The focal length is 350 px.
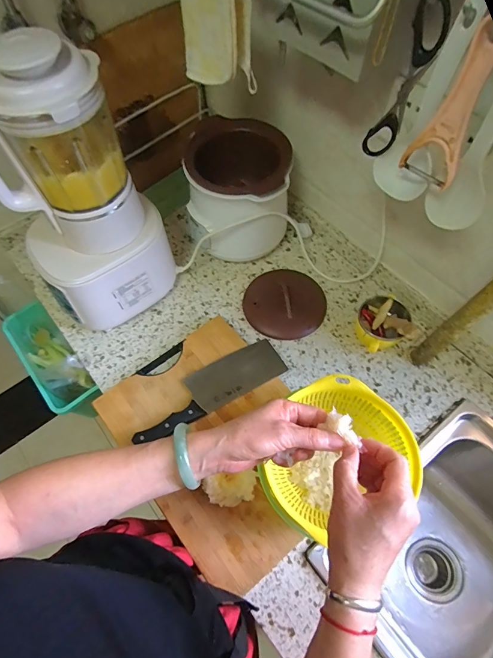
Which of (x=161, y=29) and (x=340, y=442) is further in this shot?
(x=161, y=29)

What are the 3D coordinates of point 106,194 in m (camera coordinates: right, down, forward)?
(-0.212, -0.198, 0.540)

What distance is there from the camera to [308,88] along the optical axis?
26.52 inches

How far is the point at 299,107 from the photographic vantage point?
70.9 cm

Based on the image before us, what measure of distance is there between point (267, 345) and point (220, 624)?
0.423 m

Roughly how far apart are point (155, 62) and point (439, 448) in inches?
35.91

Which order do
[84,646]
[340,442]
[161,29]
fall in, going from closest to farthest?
[84,646], [340,442], [161,29]

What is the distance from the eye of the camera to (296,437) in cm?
33.5

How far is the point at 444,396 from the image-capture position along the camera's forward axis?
0.641m

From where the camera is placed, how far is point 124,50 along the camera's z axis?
2.332 ft

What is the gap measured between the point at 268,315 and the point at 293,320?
0.169ft

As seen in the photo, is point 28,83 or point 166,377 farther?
point 166,377

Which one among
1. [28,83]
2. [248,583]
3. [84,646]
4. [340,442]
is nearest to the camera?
[84,646]

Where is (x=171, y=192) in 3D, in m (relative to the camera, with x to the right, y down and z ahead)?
(-0.183, -0.324, 0.873)

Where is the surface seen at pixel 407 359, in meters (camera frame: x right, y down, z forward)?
(0.307, 0.062, 0.680)

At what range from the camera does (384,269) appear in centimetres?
73.5

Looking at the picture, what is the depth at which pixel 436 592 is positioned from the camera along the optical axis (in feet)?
2.185

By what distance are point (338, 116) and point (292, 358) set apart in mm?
439

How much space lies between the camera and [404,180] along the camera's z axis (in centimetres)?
46.7

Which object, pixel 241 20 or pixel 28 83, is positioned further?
pixel 241 20

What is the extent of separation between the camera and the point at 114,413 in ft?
1.950

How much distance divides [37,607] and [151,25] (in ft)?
2.973

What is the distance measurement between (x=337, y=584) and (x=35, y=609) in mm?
222
